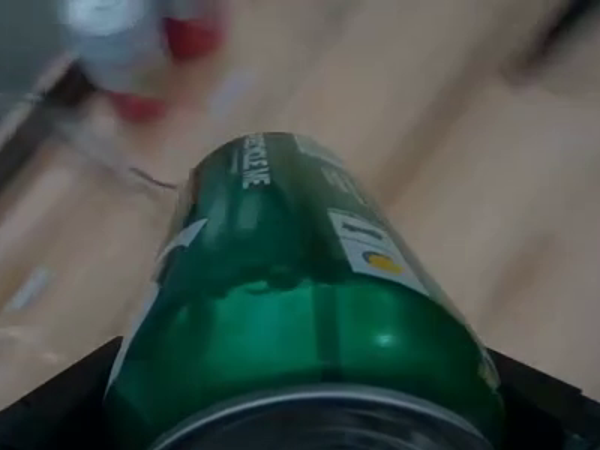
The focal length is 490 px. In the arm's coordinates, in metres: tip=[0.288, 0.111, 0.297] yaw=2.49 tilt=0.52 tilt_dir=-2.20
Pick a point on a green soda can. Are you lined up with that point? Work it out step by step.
Green soda can: at (303, 399)
Where the gripper would land: (273, 359)
Error right in the image ≈ 0.000 m
Error up in the image ≈ -0.005 m
Image right, in the arm's axes = (cos(yaw), sin(yaw)) = (cos(2.49), sin(2.49)) = (-0.795, 0.606)
Image up, in the arm's axes = (-sin(yaw), cos(yaw)) = (-0.606, -0.795)
Move = error right × image right + error up × image up = 0.000 × (-0.795, 0.606) + (-0.005) × (-0.606, -0.795) = (0.003, 0.004) m
New position = tip + move = (0.288, 0.111) + (0.003, 0.004) = (0.291, 0.115) m
Distance to move = √(0.003² + 0.004²) = 0.005 m
Lined up (within 0.02 m)? 0.005 < 0.02, so yes
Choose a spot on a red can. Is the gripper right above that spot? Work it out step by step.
Red can: at (186, 27)
Where the gripper would land: (273, 359)
Error right in the image ≈ -0.044 m
Error up in the image ≈ 0.248 m
Image right, in the arm's axes = (cos(yaw), sin(yaw)) = (cos(2.49), sin(2.49)) = (-0.795, 0.606)
Image up, in the arm's axes = (-sin(yaw), cos(yaw)) = (-0.606, -0.795)
Move = error right × image right + error up × image up = -0.044 × (-0.795, 0.606) + 0.248 × (-0.606, -0.795) = (-0.115, -0.224) m
New position = tip + move = (0.288, 0.111) + (-0.115, -0.224) = (0.173, -0.113) m
Distance to move = √((-0.115)² + (-0.224)²) = 0.252 m
Lined up (within 0.02 m)? 0.252 ≥ 0.02, so no
